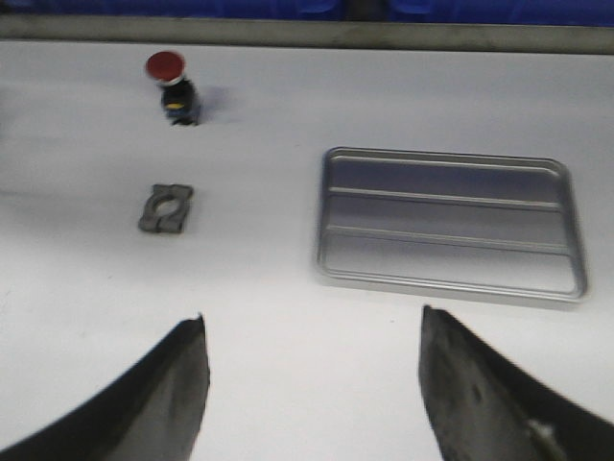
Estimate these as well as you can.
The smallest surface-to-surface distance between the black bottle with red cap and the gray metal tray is 145mm.
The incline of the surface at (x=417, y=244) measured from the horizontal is 7°.
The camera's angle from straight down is 28°.
